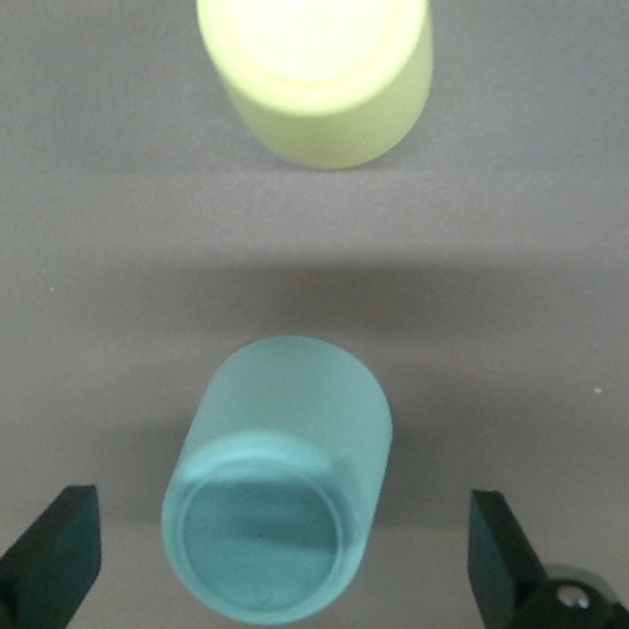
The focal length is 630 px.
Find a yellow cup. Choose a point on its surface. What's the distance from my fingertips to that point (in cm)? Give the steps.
Where the fingertips would meet: pixel (291, 506), depth ≈ 16.4 cm
Yellow cup: pixel (316, 26), depth ≈ 15.2 cm
Ahead = object depth − fingertip depth = 15.2 − 16.4 = -1.2 cm
Right of the fingertips ≈ 0.7 cm
Down from the fingertips ≈ -12.1 cm
Straight-line distance = √(ahead² + right² + down²) = √((-1.2)² + 0.7² + (-12.1)²) = 12.2 cm
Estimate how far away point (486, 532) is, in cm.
12.9
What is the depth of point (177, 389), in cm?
24.9
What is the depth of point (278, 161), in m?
0.24
